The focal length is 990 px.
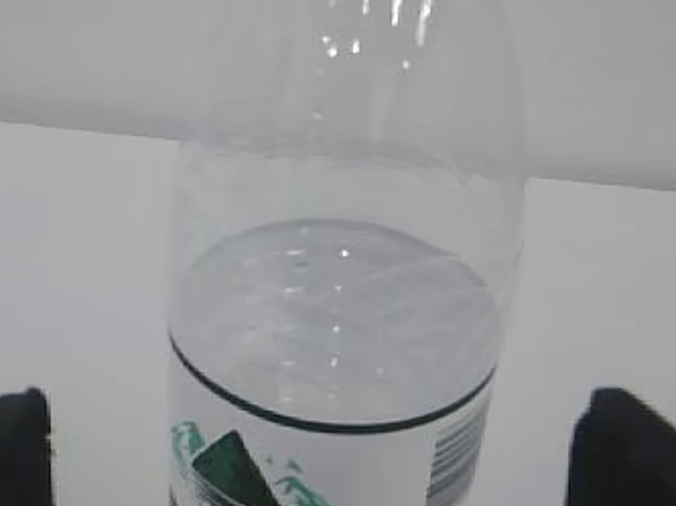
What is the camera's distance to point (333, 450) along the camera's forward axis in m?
0.17

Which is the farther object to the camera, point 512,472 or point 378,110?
point 512,472

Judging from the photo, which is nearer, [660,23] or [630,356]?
[630,356]

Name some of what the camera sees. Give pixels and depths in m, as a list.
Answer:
- bottle [342, 378]: 0.165 m

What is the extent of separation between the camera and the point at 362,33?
0.473ft

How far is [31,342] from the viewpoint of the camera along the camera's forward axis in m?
0.37

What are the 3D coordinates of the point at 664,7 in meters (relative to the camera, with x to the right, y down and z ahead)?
(0.153, -0.115, 0.469)

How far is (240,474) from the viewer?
0.588ft

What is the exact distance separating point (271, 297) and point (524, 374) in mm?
233

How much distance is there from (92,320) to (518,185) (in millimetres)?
228

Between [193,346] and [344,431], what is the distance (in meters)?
0.03

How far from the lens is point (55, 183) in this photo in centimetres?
47.1

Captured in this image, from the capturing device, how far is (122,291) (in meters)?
0.40

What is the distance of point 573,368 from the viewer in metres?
0.38

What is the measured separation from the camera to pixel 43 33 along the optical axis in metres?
0.50

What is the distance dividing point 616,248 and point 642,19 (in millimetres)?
111

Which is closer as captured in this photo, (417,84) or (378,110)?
(378,110)

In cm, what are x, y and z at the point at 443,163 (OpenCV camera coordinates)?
(5.5, -4.7, 51.8)
